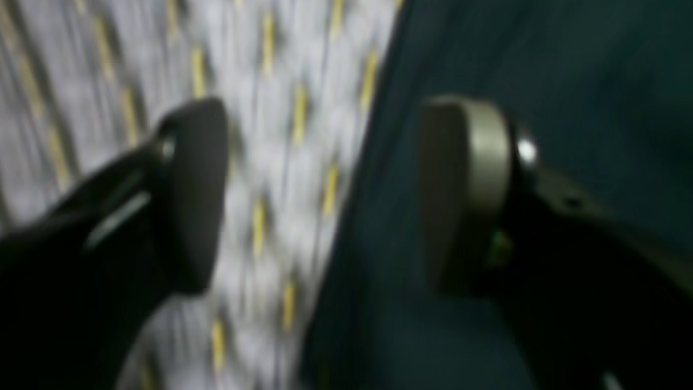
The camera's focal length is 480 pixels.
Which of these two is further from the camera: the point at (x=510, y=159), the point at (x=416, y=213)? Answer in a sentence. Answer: Looking at the point at (x=510, y=159) and the point at (x=416, y=213), the one further back is the point at (x=416, y=213).
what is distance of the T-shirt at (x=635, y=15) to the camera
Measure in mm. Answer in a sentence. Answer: The T-shirt at (x=635, y=15) is at a depth of 177 mm.
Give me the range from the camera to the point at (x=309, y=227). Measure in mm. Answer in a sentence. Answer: The picture puts the point at (x=309, y=227) at a depth of 170 mm.
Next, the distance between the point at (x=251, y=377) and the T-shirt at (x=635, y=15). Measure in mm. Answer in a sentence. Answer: A straight line from the point at (x=251, y=377) to the T-shirt at (x=635, y=15) would be 191 mm long.
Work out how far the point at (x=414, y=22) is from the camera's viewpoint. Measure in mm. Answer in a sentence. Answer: The distance from the camera to the point at (x=414, y=22) comes out to 171 mm.
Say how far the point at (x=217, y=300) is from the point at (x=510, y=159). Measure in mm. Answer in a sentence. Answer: As the crow flies, the point at (x=217, y=300) to the point at (x=510, y=159) is 119 mm.
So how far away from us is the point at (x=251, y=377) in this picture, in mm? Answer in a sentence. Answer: The picture puts the point at (x=251, y=377) at a depth of 166 mm.
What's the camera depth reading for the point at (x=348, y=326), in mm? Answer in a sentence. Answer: Relative to the camera, the point at (x=348, y=326) sits at a depth of 168 mm.
